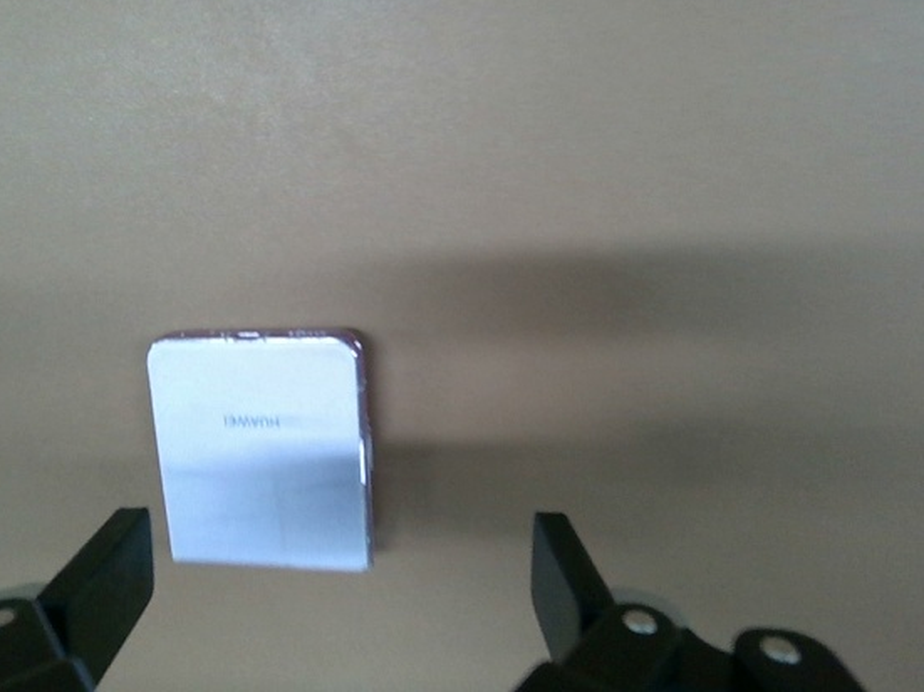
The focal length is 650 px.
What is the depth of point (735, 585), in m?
0.23
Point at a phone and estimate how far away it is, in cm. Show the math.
Position in the image: (259, 411)
Opposite edges: (259, 330), (259, 565)
Size in pixels = 565 - 330 = 235 px
Physical size ≈ 8.2 cm
Distance from the camera = focal length * physical size / size in pixels = 650 * 8.2 / 235 = 22.7 cm
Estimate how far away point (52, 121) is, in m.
0.22
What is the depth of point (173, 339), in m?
0.21
